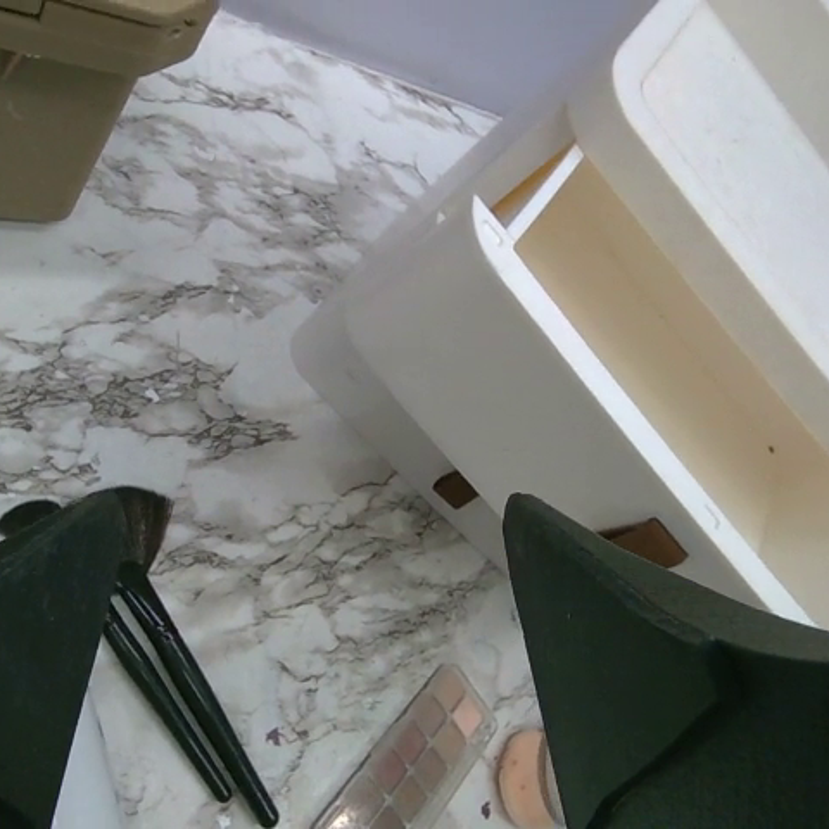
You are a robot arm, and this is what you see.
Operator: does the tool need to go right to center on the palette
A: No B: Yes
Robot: B
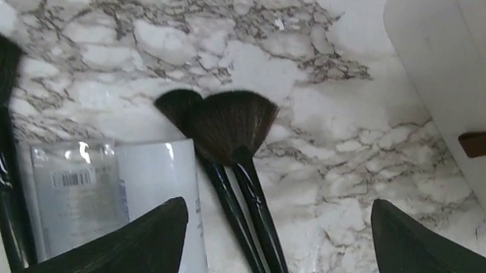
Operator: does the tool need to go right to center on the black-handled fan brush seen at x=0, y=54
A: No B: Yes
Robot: A
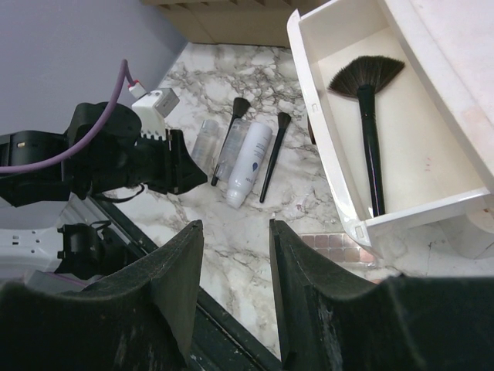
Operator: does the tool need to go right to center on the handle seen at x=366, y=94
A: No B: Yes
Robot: B
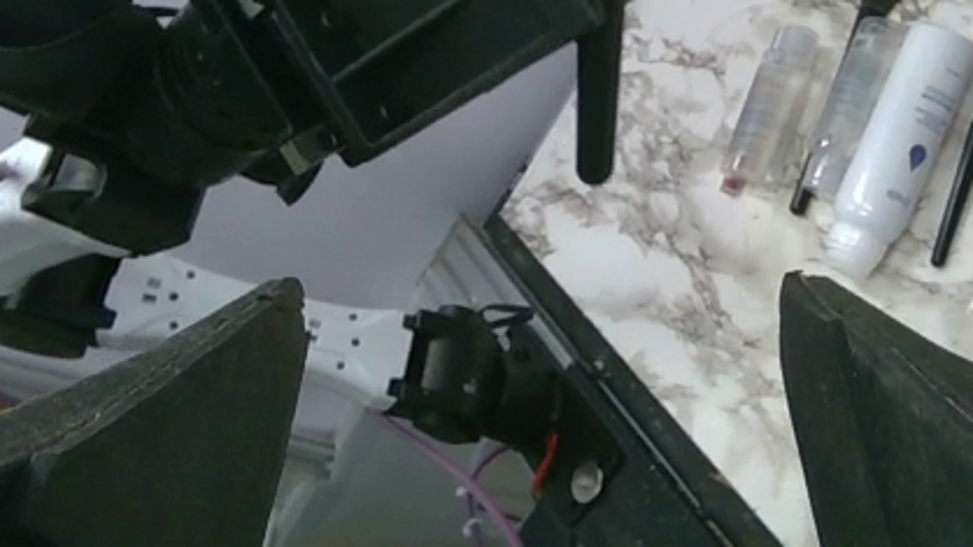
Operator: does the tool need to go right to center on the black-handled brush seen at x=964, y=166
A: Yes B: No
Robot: A
